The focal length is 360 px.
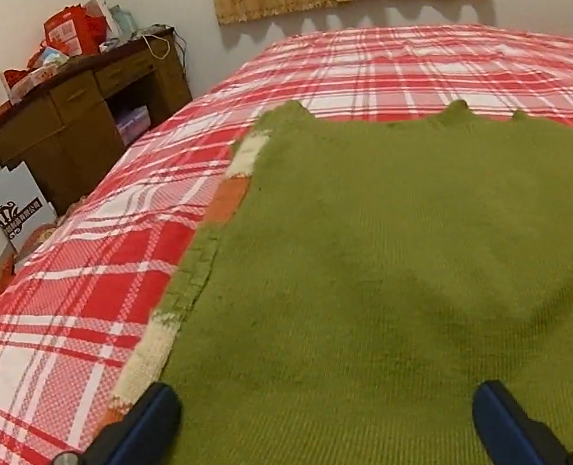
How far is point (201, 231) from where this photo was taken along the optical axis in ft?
0.511

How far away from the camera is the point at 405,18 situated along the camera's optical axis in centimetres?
160.4

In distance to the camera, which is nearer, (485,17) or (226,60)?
(485,17)

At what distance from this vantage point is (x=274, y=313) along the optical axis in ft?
0.383

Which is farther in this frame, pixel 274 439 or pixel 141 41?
pixel 141 41

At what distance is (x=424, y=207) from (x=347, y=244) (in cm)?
4.5

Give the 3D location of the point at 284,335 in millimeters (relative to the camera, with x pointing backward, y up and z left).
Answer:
(-111, -33, 1)

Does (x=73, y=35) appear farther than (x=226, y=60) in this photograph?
No

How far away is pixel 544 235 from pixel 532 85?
34.5cm

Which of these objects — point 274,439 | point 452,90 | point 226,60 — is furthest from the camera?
point 226,60

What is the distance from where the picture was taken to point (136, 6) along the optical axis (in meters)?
1.762

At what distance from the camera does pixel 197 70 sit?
1.999 metres

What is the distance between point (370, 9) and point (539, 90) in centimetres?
167.5

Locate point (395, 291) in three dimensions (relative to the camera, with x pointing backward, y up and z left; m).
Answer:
(-0.114, -0.019, -0.036)

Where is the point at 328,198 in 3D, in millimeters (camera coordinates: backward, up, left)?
(-160, 16, -19)

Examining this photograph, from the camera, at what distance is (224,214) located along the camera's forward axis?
6.39 inches

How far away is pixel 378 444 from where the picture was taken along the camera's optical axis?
0.079 meters

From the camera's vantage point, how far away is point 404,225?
0.467 ft

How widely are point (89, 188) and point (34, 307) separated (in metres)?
1.292

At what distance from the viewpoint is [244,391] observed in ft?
0.323

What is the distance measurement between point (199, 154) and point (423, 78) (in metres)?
0.282

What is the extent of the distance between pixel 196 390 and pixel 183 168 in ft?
0.712

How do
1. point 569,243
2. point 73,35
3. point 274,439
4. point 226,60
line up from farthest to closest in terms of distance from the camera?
point 226,60 → point 73,35 → point 569,243 → point 274,439
